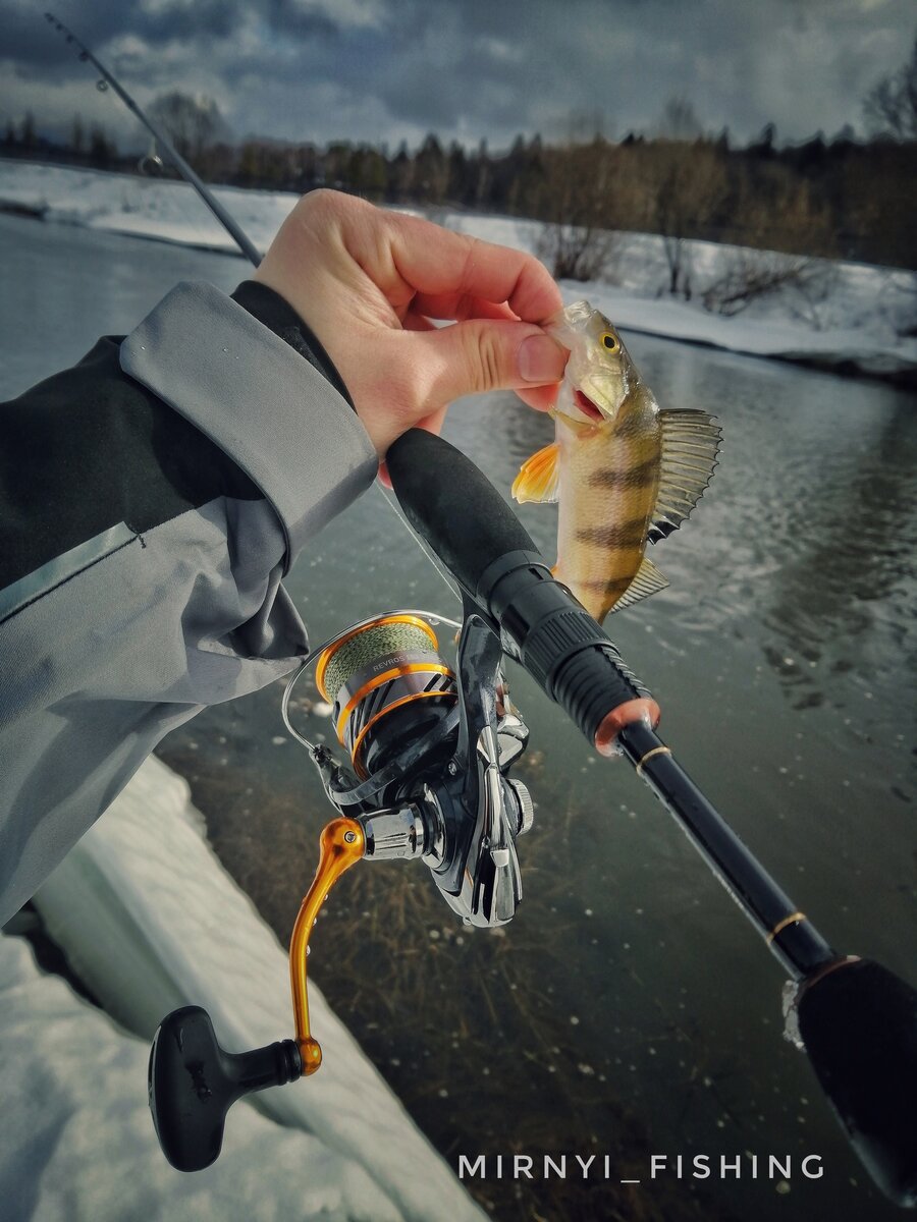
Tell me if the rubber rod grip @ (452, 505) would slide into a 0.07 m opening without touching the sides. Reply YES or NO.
YES

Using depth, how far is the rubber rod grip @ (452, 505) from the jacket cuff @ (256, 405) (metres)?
0.074 m

